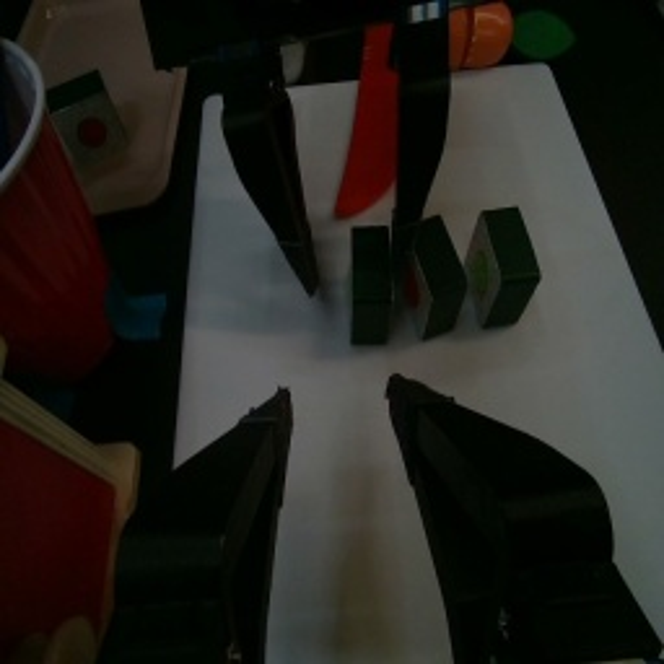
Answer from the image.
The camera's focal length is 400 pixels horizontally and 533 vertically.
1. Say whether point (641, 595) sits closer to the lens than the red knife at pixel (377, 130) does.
Yep
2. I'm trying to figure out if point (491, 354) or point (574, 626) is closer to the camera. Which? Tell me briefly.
I'd say point (574, 626).
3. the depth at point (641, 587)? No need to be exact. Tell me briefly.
167 millimetres, roughly.
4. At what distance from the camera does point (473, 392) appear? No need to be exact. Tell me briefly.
Around 200 millimetres.
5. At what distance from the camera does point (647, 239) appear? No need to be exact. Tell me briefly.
Approximately 228 millimetres.
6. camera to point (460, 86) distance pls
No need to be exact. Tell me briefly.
Roughly 277 millimetres.
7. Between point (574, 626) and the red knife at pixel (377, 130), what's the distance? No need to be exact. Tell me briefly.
About 242 millimetres.
